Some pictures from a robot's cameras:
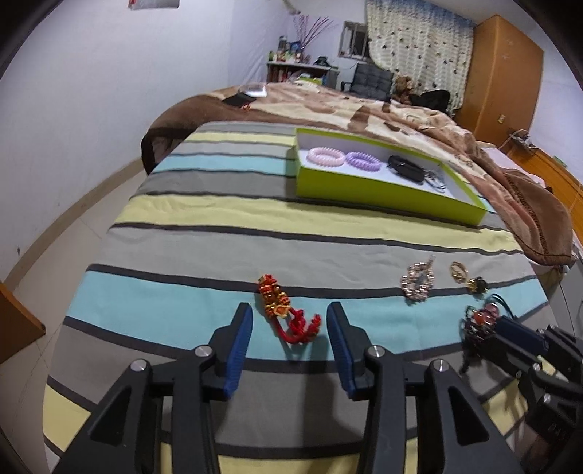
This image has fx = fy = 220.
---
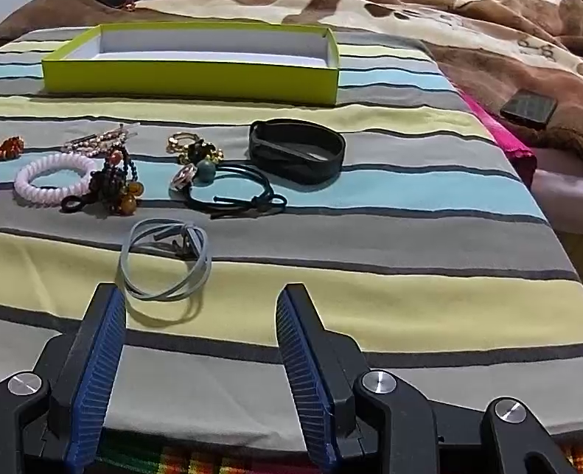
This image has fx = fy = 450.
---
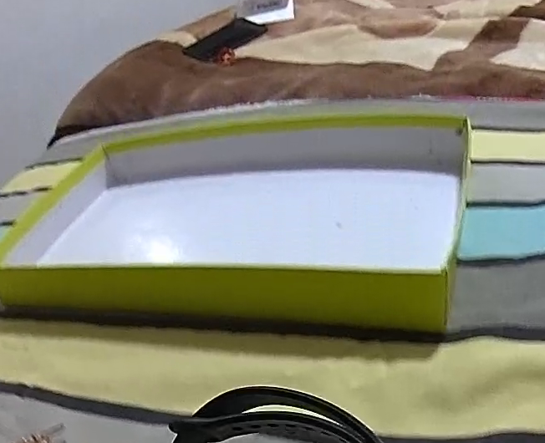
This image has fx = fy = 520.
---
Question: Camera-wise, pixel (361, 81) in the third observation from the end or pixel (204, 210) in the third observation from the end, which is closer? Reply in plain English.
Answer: Checking pixel (361, 81) in the third observation from the end against pixel (204, 210) in the third observation from the end, the one with less depth is pixel (204, 210) in the third observation from the end.

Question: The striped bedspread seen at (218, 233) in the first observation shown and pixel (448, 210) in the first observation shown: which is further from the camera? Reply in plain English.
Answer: Of the pair the striped bedspread seen at (218, 233) in the first observation shown and pixel (448, 210) in the first observation shown, the one farther out is pixel (448, 210) in the first observation shown.

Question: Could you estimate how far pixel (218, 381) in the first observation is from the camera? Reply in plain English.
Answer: Relative to the camera, pixel (218, 381) in the first observation sits at a depth of 66 mm.

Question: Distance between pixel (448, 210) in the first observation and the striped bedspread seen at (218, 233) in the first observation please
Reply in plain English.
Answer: The 3D distance between pixel (448, 210) in the first observation and the striped bedspread seen at (218, 233) in the first observation comes to 262 mm.

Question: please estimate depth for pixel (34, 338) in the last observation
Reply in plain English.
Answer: The photo places pixel (34, 338) in the last observation at a depth of 265 mm.

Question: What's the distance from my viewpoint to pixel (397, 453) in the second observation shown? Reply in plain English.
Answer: From where the picture was taken, pixel (397, 453) in the second observation shown is about 67 mm away.

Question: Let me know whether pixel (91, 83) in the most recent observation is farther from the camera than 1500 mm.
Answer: No.

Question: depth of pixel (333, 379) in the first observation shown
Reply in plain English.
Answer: The camera's distance to pixel (333, 379) in the first observation shown comes out to 108 mm.

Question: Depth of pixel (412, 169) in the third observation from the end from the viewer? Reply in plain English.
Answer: From the lens, pixel (412, 169) in the third observation from the end is about 284 mm away.

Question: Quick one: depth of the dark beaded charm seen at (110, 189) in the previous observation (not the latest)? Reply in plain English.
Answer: The camera sees the dark beaded charm seen at (110, 189) in the previous observation (not the latest) at a depth of 235 mm.

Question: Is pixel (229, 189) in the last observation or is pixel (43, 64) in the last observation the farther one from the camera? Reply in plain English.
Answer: From the camera's viewpoint, the farther of pixel (229, 189) in the last observation and pixel (43, 64) in the last observation is pixel (43, 64) in the last observation.

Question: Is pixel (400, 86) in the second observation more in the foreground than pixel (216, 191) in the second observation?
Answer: No.

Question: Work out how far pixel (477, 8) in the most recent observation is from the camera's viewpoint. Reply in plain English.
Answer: Pixel (477, 8) in the most recent observation appears at a camera distance of 886 mm.

